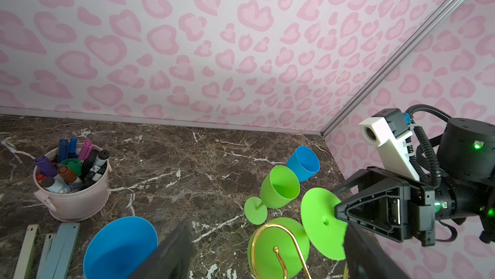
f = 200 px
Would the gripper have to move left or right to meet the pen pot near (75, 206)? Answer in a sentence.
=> The lateral correction needed for the pen pot is to the left.
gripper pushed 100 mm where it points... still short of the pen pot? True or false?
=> true
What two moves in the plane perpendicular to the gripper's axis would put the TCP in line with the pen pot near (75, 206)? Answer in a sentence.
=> The in-plane displacement from the gripper axis to the pen pot near (75, 206) amounts to 333 mm left and 194 mm down.
